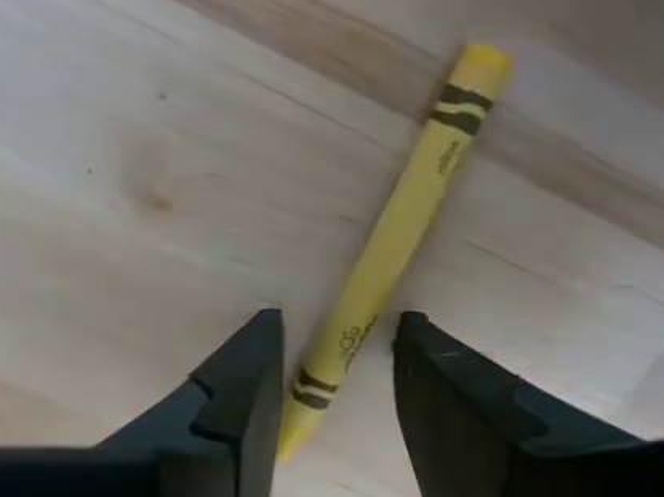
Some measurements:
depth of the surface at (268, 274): 10 cm
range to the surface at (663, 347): 11 cm
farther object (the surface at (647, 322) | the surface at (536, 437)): The surface at (647, 322)
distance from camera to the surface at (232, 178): 10 cm
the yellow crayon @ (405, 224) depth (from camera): 10 cm
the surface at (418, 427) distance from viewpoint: 9 cm
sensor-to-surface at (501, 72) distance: 9 cm
